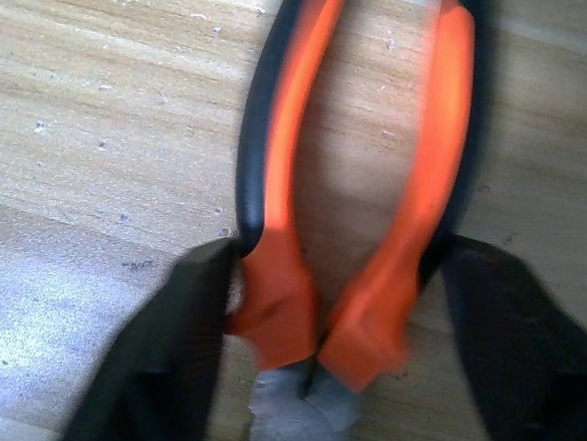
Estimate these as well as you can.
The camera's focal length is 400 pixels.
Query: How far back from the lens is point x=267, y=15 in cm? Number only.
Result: 10.2
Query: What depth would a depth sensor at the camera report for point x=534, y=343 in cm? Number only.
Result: 6.4
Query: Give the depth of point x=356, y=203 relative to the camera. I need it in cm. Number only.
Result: 10.2
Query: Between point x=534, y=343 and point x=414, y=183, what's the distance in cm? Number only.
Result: 4.3
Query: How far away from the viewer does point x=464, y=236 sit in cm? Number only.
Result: 10.1
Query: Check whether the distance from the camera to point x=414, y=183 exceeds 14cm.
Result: no
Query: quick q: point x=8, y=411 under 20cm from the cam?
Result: yes
